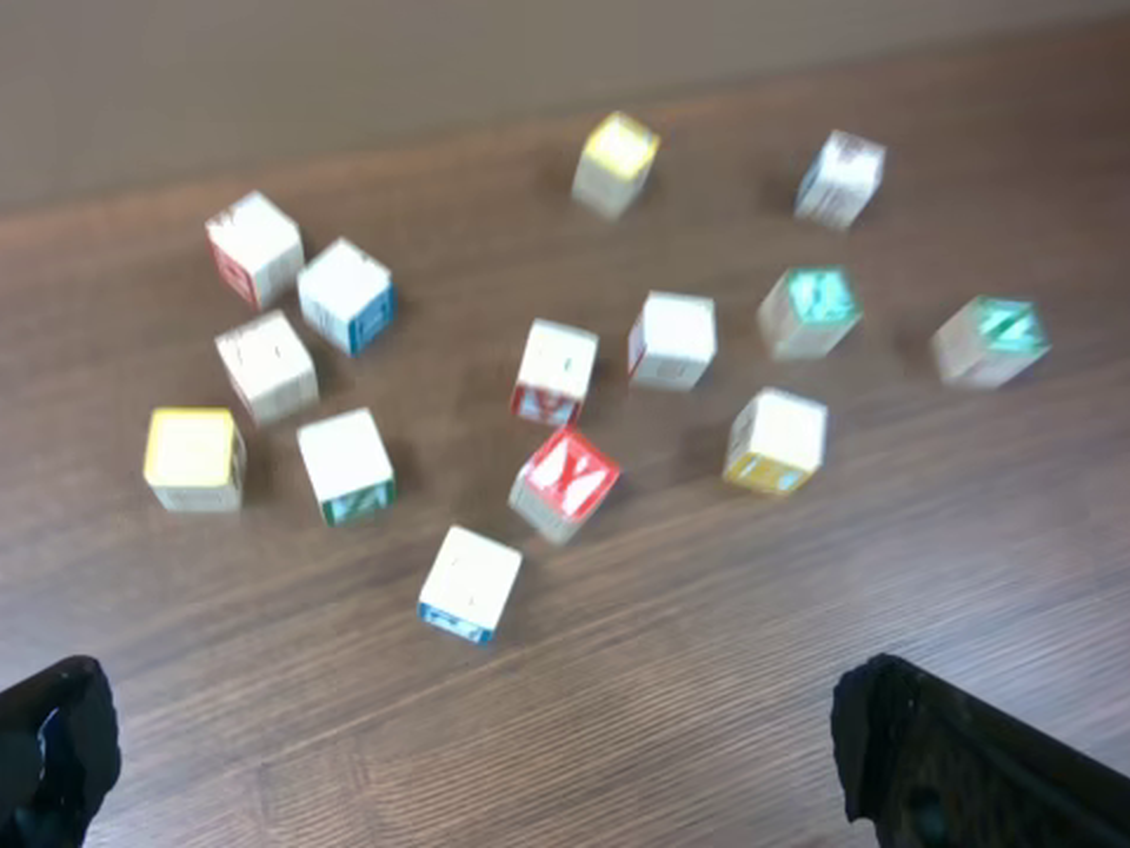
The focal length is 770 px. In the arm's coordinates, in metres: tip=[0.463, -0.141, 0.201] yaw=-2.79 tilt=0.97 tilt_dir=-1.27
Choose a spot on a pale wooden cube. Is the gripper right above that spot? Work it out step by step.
Pale wooden cube: pixel (992, 340)
Where the gripper would land: (434, 796)
Error right in the picture ≈ 0.252 m
Error up in the picture ≈ 0.196 m
Picture right, in the arm's axes = (cos(yaw), sin(yaw)) = (cos(-2.79), sin(-2.79)) = (-0.939, -0.344)
Picture up, in the arm's axes = (-sin(yaw), cos(yaw)) = (0.344, -0.939)
Move = error right · picture right + error up · picture up = 0.252 · (-0.939, -0.344) + 0.196 · (0.344, -0.939) = (-0.169, -0.271) m
Goal = tip + move = (0.463, -0.141) + (-0.169, -0.271) = (0.294, -0.412) m
Distance to move = √((-0.169)² + (-0.271)²) = 0.319 m
Lined up (within 0.02 m)? 0.319 ≥ 0.02, so no
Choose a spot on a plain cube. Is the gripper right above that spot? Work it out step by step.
Plain cube: pixel (469, 585)
Where the gripper would land: (434, 796)
Error right in the picture ≈ 0.008 m
Error up in the picture ≈ 0.068 m
Picture right, in the arm's axes = (cos(yaw), sin(yaw)) = (cos(-2.79), sin(-2.79)) = (-0.939, -0.344)
Picture up, in the arm's axes = (-sin(yaw), cos(yaw)) = (0.344, -0.939)
Move = error right · picture right + error up · picture up = 0.008 · (-0.939, -0.344) + 0.068 · (0.344, -0.939) = (0.016, -0.067) m
Goal = tip + move = (0.463, -0.141) + (0.016, -0.067) = (0.479, -0.208) m
Distance to move = √(0.016² + (-0.067)²) = 0.069 m
Lined up (within 0.02 m)? 0.069 ≥ 0.02, so no
